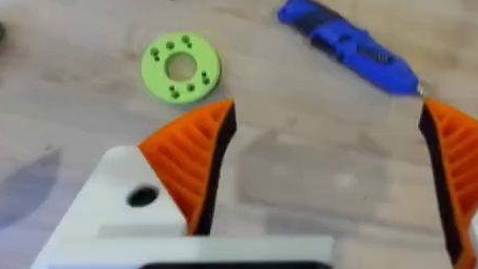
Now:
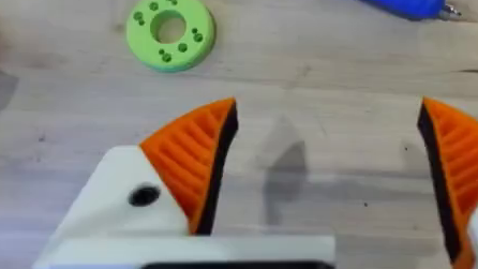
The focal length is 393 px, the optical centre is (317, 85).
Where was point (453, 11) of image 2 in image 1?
[421, 92]
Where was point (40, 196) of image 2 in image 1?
[33, 202]
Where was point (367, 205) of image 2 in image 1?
hidden
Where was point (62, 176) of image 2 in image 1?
[58, 185]
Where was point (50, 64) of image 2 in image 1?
[62, 79]
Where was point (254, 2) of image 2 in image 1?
[258, 54]
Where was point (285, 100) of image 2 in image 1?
[271, 145]
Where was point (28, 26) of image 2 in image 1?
[45, 39]
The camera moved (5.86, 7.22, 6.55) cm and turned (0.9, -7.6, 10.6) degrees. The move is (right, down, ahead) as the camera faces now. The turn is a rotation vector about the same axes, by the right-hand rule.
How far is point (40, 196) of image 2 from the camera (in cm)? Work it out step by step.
Same point in image 1: (33, 202)
Lens distortion: small
Corrected for the turn = (33, 202) rotated by (-0.9, 7.6, -10.6) degrees = (128, 242)
Disparity in x = 128 - 40 = 88 px
Pixels from centre = 128 - 317 = -189 px
Depth = (focal length * move right - pixels from centre * move ahead) / disparity = (393 * 5.86 - (-189) * 6.55) / 88 = (2302.98 - (-1237.95)) / 88 = 3540.93 / 88 = 40.2 cm
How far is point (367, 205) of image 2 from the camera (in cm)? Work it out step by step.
Same point in image 1: hidden, so can't triangulate
Estimated depth ~ 43.1 cm
